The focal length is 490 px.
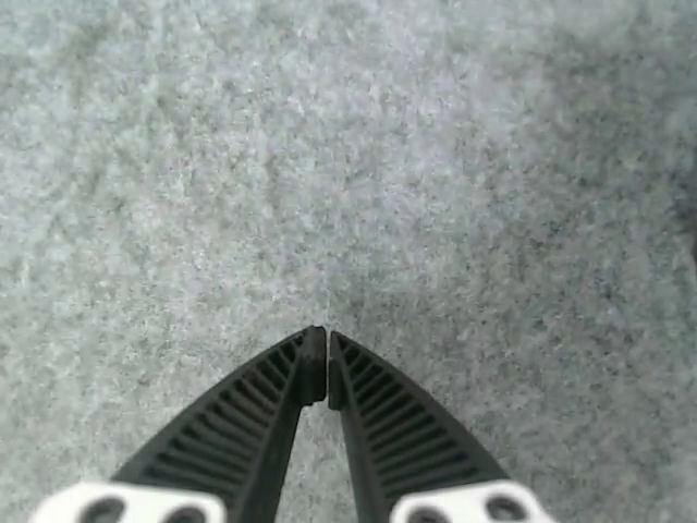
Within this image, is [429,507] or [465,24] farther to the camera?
[465,24]

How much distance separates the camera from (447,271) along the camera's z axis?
138 mm

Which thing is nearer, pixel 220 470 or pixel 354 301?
pixel 220 470

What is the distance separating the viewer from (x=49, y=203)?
0.147 metres

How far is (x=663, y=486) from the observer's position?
0.424ft

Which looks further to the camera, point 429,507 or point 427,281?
point 427,281

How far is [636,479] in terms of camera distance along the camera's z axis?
130 millimetres

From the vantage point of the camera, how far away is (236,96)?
147 millimetres

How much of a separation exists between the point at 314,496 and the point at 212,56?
0.430ft

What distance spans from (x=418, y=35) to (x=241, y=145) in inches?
2.44

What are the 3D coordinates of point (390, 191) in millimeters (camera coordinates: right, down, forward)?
(9, -20, 142)

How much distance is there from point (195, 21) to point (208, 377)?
107 mm

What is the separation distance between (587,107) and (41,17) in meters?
0.169

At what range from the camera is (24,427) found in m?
0.141

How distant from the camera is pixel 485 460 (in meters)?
0.086

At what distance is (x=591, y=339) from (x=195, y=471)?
0.105 m

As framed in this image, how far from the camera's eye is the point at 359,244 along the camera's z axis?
0.461 feet

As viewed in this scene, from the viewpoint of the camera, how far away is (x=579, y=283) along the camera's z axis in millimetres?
136

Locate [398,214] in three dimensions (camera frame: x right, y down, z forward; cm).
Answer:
(1.1, -1.4, 14.1)

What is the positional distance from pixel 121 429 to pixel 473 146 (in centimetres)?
12.8

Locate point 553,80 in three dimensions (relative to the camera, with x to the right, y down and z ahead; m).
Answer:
(0.056, -0.052, 0.142)
